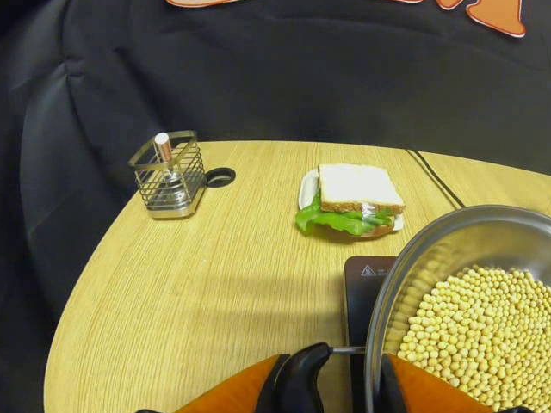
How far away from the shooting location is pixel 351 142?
542mm

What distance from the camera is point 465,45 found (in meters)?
0.331

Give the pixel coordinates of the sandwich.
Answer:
(351, 203)

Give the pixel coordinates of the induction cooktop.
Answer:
(366, 284)

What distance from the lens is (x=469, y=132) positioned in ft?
1.518

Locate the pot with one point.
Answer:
(508, 310)

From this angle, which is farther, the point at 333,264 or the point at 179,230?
the point at 179,230

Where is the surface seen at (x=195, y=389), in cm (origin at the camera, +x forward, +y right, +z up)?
(18.6, -8.1, -17.7)

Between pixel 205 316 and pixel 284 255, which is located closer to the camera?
pixel 205 316

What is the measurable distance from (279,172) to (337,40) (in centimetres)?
29.0

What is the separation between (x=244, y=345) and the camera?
0.224 m

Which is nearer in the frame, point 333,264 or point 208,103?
point 333,264

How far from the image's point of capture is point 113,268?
0.305m

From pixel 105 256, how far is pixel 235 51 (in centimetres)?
43.7

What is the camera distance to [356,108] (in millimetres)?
487

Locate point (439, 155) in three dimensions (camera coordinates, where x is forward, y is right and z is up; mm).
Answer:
(517, 351, 139)

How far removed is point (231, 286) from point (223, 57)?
0.450 meters

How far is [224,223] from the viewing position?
1.177 feet

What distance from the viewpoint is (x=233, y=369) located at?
0.665ft

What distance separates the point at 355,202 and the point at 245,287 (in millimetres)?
167
